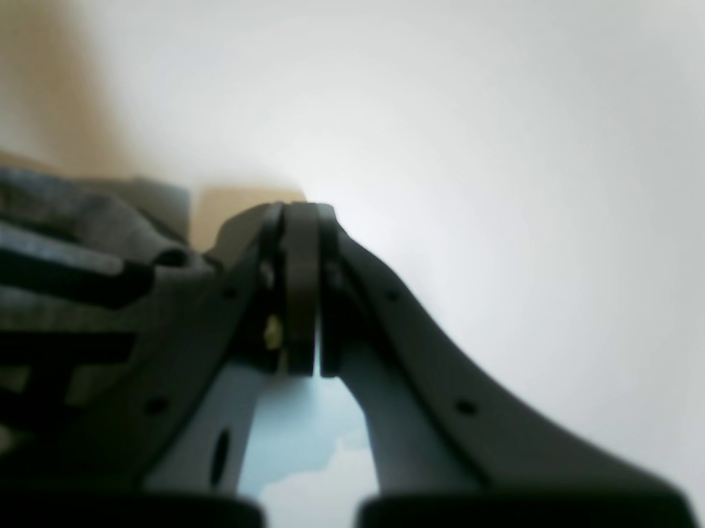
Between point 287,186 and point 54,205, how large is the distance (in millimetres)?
60

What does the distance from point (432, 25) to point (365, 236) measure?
64mm

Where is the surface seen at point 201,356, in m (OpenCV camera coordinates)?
(-0.025, 0.016, 0.065)

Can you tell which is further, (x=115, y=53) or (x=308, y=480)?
(x=308, y=480)

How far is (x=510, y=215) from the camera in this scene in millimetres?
138

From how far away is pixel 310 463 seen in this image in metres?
0.136

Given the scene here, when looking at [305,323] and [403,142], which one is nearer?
[305,323]

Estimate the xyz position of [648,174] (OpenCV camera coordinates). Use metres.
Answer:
(0.102, -0.031, 0.151)

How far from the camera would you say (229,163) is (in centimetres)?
10.9

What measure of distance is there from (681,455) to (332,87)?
0.212 m

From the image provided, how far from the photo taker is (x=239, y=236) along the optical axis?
0.114 metres

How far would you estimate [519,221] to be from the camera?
0.458 ft

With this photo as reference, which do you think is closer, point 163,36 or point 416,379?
point 416,379

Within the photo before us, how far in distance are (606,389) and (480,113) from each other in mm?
117

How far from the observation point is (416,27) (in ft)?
0.390

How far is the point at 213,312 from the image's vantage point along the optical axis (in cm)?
7.6

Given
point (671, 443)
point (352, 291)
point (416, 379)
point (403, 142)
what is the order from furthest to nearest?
point (671, 443), point (403, 142), point (352, 291), point (416, 379)

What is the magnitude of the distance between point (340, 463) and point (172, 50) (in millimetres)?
138

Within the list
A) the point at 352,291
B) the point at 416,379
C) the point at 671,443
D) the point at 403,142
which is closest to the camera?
the point at 416,379

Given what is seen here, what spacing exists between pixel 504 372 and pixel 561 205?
6.1 cm

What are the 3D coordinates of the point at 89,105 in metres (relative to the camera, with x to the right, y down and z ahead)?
(-0.067, -0.040, 0.095)

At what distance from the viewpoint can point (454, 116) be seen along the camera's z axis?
4.98 inches

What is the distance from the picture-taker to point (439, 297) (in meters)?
0.137
